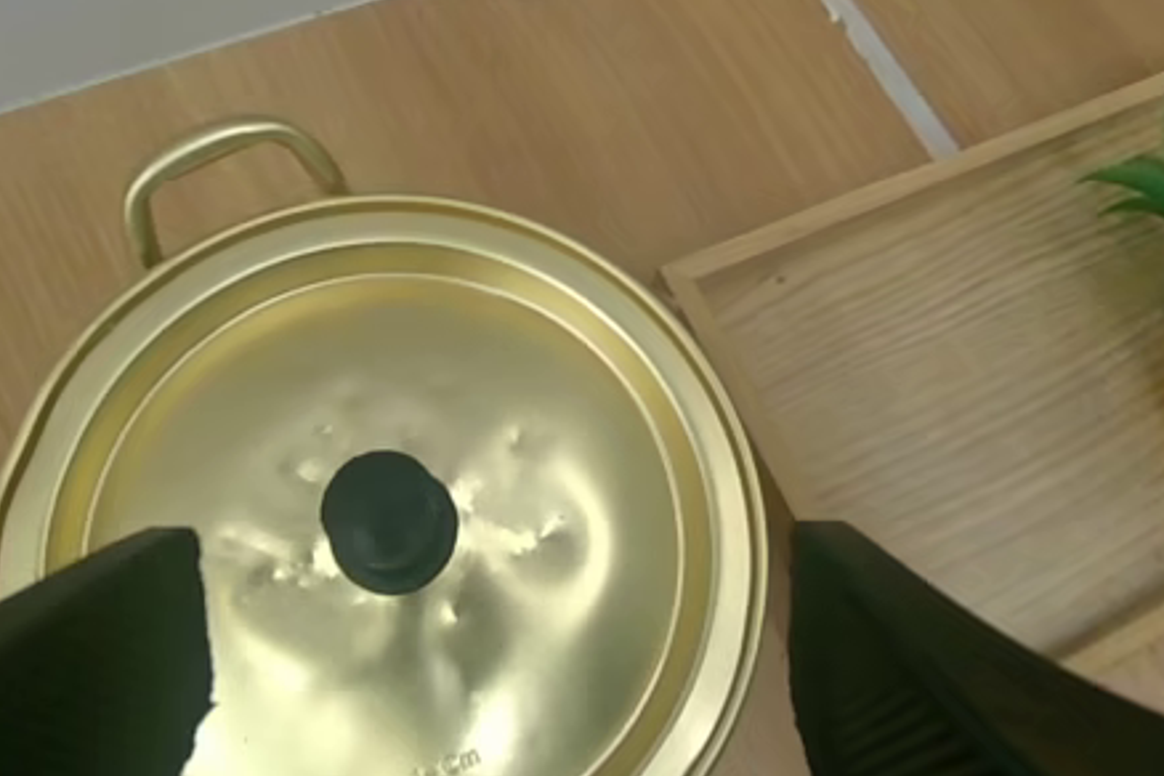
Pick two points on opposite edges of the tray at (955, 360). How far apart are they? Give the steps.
Actual span ≈ 16.1 cm
Edge pixels: (971, 149), (1157, 633)
Span in the image = sqrt((1157 - 971)^2 + (633 - 149)^2) = 519 px
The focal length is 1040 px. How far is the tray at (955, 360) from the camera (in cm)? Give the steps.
Distance from the camera = focal length * actual span / span in the image = 1040 * 16.1 / 519 = 32.3 cm
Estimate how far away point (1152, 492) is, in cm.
32.2
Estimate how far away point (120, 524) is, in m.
0.227
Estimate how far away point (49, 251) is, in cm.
32.5
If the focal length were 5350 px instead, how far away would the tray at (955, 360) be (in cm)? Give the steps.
Distance from the camera = focal length * actual span / span in the image = 5350 * 16.1 / 519 = 166.0 cm
